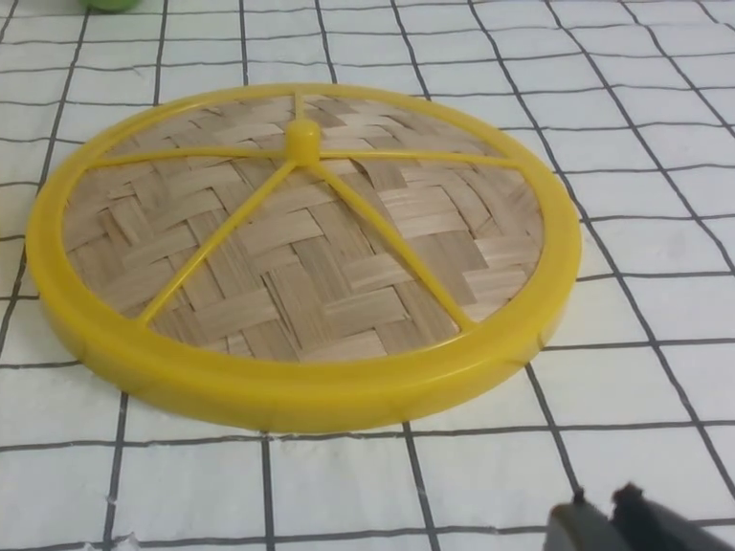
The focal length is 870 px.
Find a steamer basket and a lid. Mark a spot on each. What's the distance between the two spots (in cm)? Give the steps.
Steamer basket: pixel (305, 237), depth ≈ 31.3 cm
Lid: pixel (382, 252), depth ≈ 31.2 cm
Gap in the image plane ≈ 2.8 cm
Depth gap = 31.3 - 31.2 = 0.1 cm
Distance = √(gap in the image plane² + depth gap²) = √(2.8² + 0.1²) = 2.8 cm
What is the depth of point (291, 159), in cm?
33.8
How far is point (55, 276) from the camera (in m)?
0.322
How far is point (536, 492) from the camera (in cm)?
26.7
